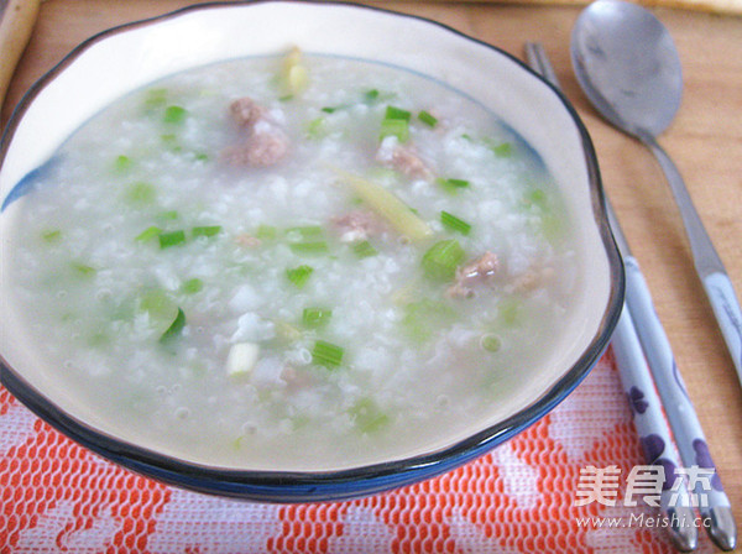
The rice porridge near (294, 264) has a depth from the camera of 26 centimetres.
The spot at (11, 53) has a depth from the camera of 33 centimetres.
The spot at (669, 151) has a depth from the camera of 34 centimetres.
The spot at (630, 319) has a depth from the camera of 28 centimetres.
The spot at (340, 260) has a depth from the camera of 26 centimetres.
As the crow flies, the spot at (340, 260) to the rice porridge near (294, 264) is 1 centimetre.
